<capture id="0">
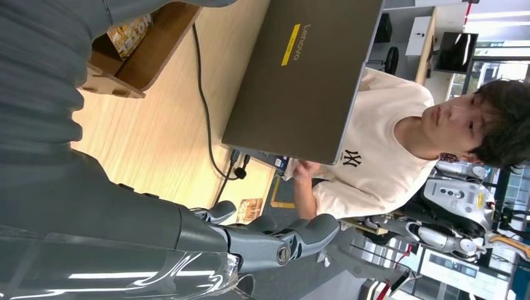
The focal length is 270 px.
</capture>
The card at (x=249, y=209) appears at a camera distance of 60.7cm.
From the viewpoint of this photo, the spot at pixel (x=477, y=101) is 59.1cm away.
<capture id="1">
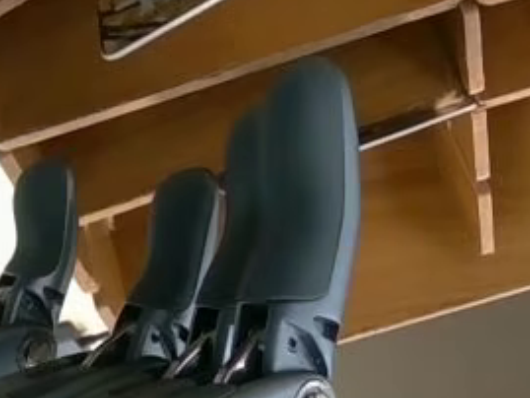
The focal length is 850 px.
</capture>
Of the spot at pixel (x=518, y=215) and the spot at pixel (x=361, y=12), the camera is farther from the spot at pixel (x=518, y=215).
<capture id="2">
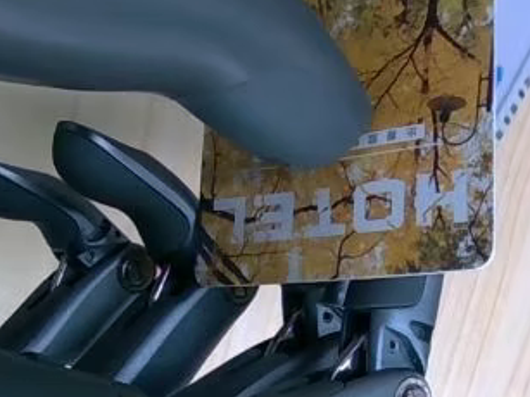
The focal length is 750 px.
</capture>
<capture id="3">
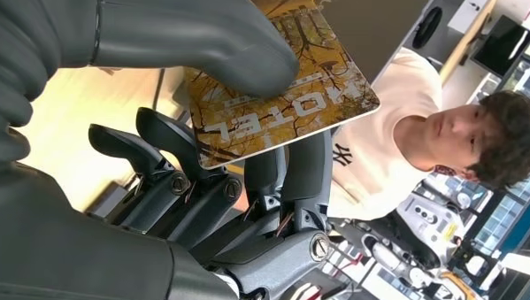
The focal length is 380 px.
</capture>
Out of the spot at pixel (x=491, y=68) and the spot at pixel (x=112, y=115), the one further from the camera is the spot at pixel (x=491, y=68).
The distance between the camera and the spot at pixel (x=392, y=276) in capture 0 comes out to 291.7cm.
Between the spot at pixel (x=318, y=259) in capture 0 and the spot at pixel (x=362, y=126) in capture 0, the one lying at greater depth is the spot at pixel (x=318, y=259) in capture 0.
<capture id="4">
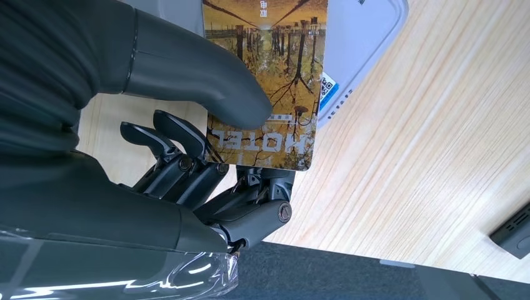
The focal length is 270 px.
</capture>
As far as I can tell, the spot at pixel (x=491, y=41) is 17.7cm from the camera.
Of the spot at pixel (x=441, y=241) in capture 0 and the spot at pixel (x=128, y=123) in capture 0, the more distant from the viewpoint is the spot at pixel (x=441, y=241) in capture 0.
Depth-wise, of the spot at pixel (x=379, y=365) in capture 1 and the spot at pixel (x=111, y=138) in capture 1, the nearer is the spot at pixel (x=111, y=138) in capture 1.
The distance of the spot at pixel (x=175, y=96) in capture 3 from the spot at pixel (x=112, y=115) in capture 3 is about 8.9cm.
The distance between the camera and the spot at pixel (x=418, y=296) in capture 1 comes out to 22.2cm.
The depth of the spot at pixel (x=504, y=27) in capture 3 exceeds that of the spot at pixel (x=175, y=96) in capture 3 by 220.6cm.
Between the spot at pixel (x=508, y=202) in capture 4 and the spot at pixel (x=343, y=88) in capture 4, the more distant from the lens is the spot at pixel (x=508, y=202) in capture 4.
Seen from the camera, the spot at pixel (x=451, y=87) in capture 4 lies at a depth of 19.0cm.
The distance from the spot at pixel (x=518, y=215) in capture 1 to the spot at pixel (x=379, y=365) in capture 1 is 20.4cm.
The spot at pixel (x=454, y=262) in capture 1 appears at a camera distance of 22.5cm.
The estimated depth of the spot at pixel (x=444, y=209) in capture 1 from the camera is 23.2cm.
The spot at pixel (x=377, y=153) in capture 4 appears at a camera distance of 20.9cm.
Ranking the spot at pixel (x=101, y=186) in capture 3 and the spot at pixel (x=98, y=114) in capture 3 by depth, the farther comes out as the spot at pixel (x=101, y=186) in capture 3.
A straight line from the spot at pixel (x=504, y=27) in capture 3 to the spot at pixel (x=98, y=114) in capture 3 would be 312.7cm long.
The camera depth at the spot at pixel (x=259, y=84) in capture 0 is 44.5cm.
